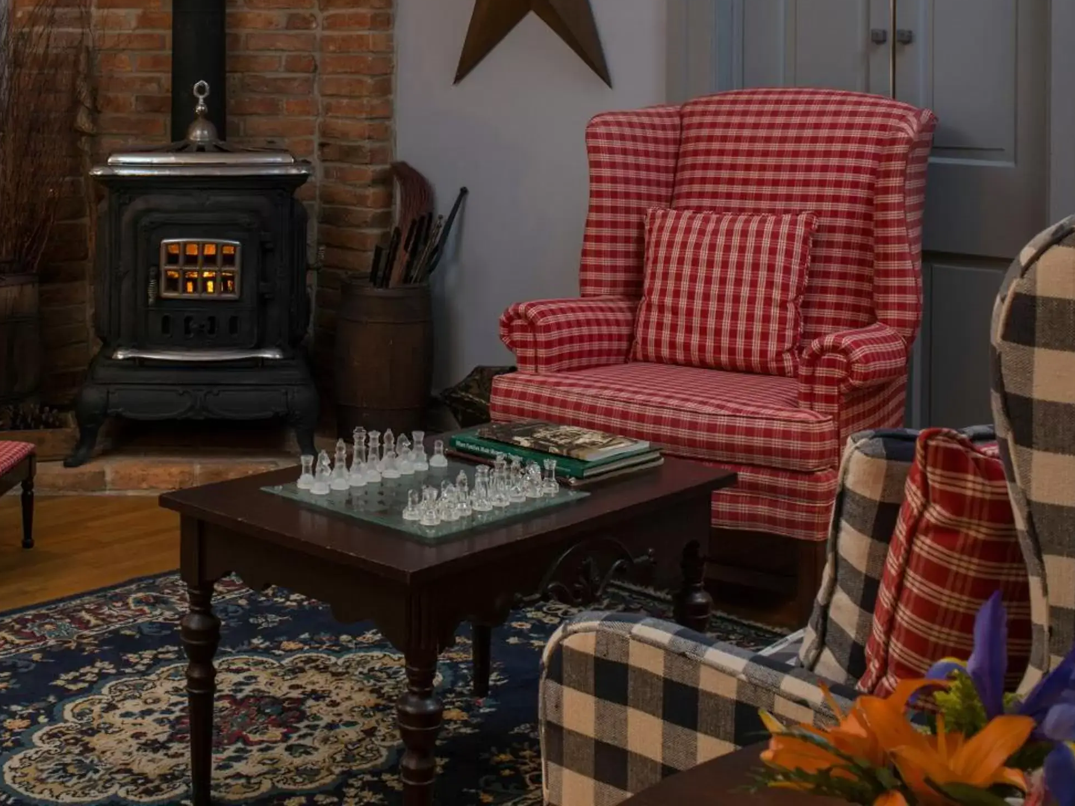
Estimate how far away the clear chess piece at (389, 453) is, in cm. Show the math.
Opposite edges: (386, 430), (393, 478)
Real size: about 8.5 cm
Size in pixels = sqrt((393 - 386)^2 + (478 - 430)^2) = 49 px
Focal length: about 1670 px
Depth = focal length * real size / size in pixels = 1670 * 8.5 / 49 = 289.7 cm
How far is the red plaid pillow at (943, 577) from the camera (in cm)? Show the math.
Opposite edges: (935, 427), (882, 694)
Real size: about 22.9 cm
Size in pixels = sqrt((935 - 882)^2 + (694 - 427)^2) = 272 px
Depth = focal length * real size / size in pixels = 1670 * 22.9 / 272 = 140.6 cm
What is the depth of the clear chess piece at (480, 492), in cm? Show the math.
Opposite edges: (478, 465), (484, 512)
Real size: about 7.7 cm
Size in pixels = sqrt((484 - 478)^2 + (512 - 465)^2) = 47 px
Depth = focal length * real size / size in pixels = 1670 * 7.7 / 47 = 273.6 cm
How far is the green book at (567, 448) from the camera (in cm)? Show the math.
Opposite edges: (447, 440), (661, 458)
Real size: about 38.5 cm
Size in pixels = sqrt((661 - 447)^2 + (458 - 440)^2) = 215 px
Depth = focal length * real size / size in pixels = 1670 * 38.5 / 215 = 299.0 cm
